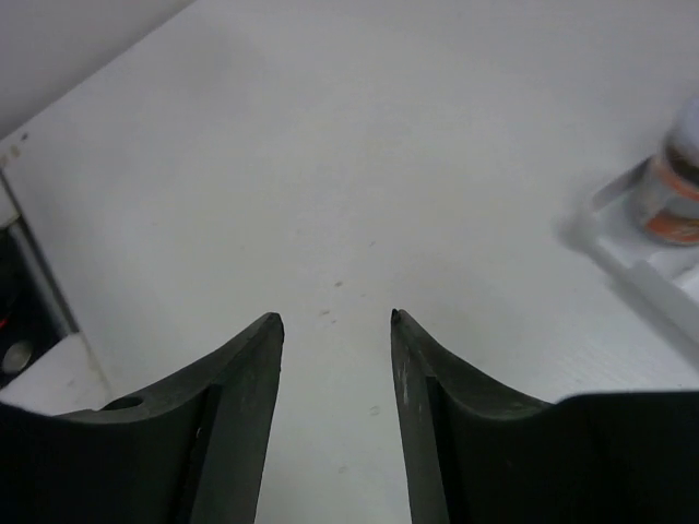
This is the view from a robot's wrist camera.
From the camera's point of view, is point column 324, row 471 more than 20 centimeters away?
Yes

How far is it from point column 85, row 180 over to point column 501, row 166? I need it in centimeters.
48.1 centimeters

Verify: point column 85, row 180 has smaller depth from the camera than point column 567, row 240.
No

Estimate the distance from the camera to point column 267, row 286. I need it in centimeters.
39.2 centimeters

Checking: how far is point column 573, row 205 from my camera right now? I need it in centimeters.
35.9 centimeters

distance from point column 267, row 286 to point column 573, row 205? I need it in centimeters.
27.4 centimeters

How far away does point column 461, row 246 sit from the point where this was shot? I need it in centimeters.
36.6 centimeters

Can you tell how far point column 501, row 166 is from the camera? I need it in centimeters.
39.4 centimeters

